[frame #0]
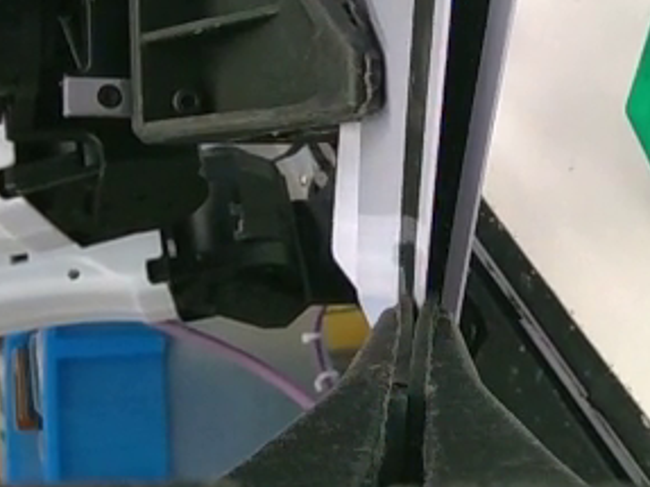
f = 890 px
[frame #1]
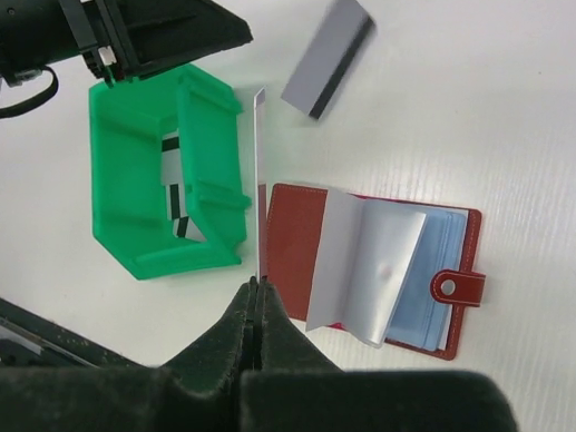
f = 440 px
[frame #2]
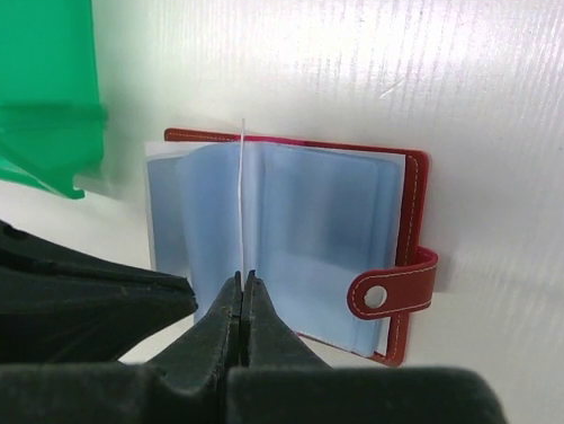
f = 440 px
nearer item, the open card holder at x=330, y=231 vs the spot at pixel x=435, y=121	the spot at pixel x=435, y=121
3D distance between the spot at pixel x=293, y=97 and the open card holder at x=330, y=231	68 mm
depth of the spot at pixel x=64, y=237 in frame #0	387 mm
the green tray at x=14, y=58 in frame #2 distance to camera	244 mm
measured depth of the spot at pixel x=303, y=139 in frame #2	219 mm
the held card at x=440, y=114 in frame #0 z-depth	141 mm
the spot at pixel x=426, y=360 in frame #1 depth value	301 mm
